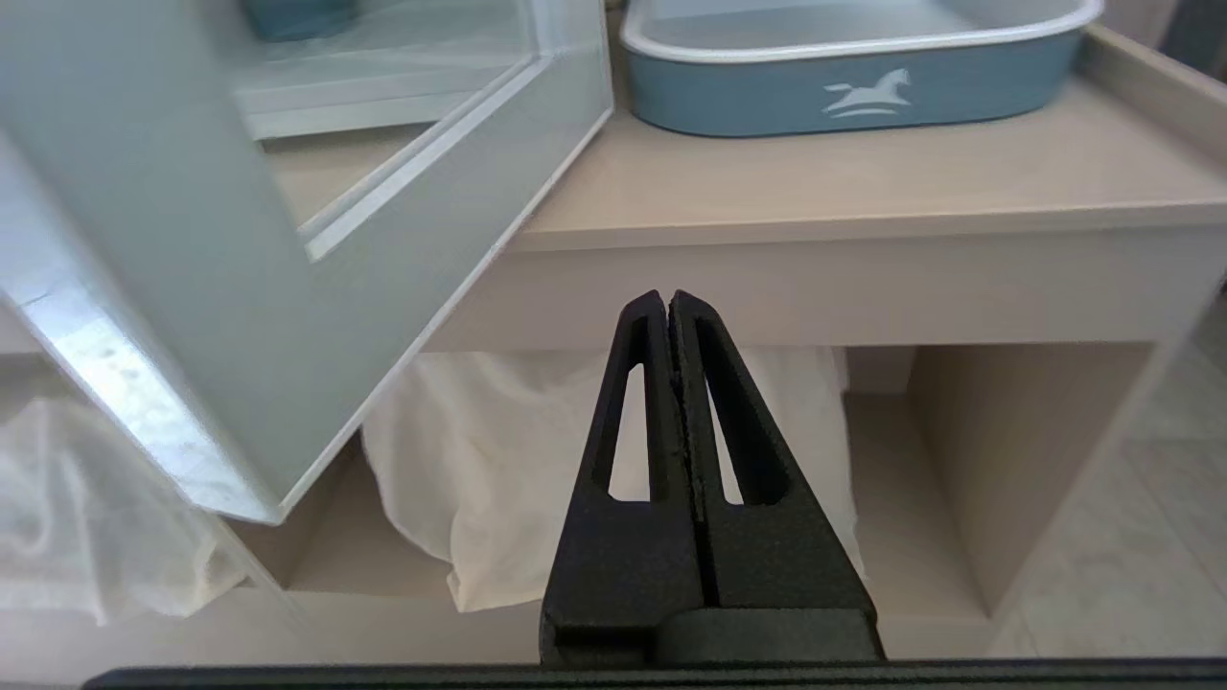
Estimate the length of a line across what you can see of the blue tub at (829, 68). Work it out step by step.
Physical size ≈ 31.2 cm
Opposite edges: (630, 68), (1070, 68)
Apparent size = 1070 - 630 = 440 px
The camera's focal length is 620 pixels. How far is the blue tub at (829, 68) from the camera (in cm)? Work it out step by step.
Distance from the camera = focal length × physical size / apparent size = 620 × 31.2 / 440 = 44.0 cm
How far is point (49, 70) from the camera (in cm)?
13.4
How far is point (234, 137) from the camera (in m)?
0.177
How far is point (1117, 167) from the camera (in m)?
0.375
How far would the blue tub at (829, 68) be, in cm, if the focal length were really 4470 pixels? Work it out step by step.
Distance from the camera = focal length × physical size / apparent size = 4470 × 31.2 / 440 = 317.0 cm
